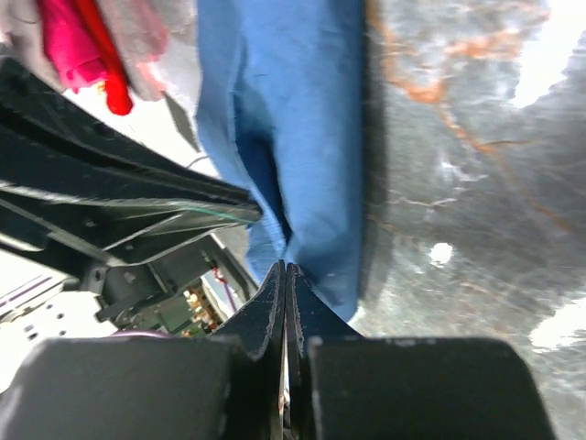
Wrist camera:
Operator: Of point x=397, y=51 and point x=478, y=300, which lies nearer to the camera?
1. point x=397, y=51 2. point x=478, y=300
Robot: 1. point x=397, y=51
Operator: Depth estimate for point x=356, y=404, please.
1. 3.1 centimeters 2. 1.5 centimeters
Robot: 1. 3.1 centimeters
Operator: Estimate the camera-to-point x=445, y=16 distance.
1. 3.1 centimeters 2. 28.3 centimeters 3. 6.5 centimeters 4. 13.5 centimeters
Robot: 3. 6.5 centimeters
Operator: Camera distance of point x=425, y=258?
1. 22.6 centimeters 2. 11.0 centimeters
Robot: 2. 11.0 centimeters
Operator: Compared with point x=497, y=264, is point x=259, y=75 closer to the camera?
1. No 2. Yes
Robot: 1. No
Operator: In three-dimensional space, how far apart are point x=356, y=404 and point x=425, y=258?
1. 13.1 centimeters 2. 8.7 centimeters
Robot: 2. 8.7 centimeters
